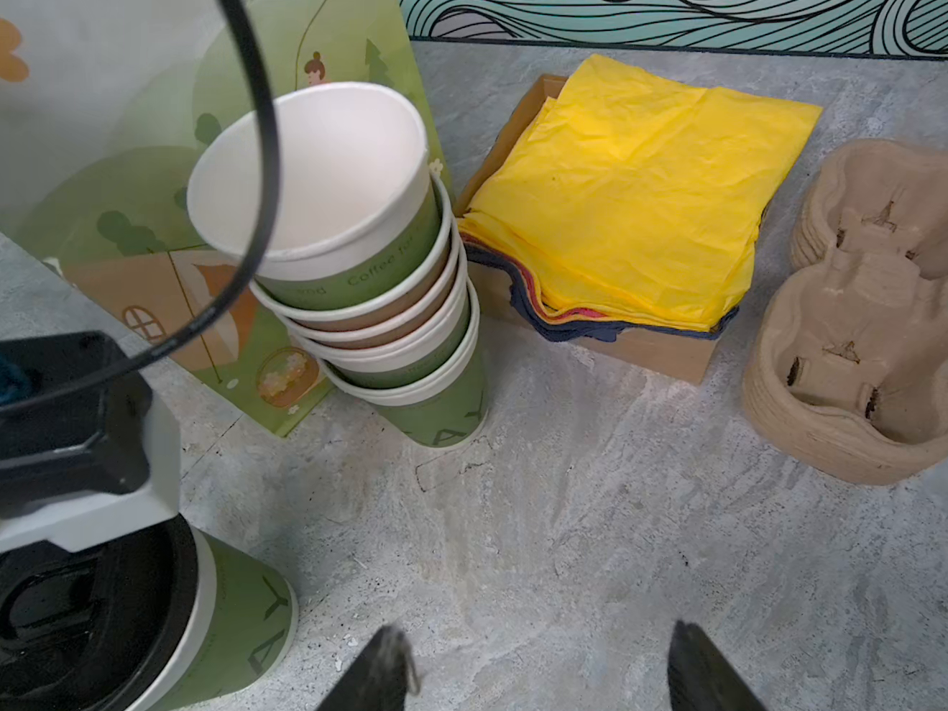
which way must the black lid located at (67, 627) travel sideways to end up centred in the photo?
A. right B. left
A.

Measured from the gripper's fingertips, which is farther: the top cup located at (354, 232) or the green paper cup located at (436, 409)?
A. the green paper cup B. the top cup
A.

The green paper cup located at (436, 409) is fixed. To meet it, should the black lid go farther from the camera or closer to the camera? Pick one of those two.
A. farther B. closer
A.

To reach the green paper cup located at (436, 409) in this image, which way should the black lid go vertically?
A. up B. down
A.

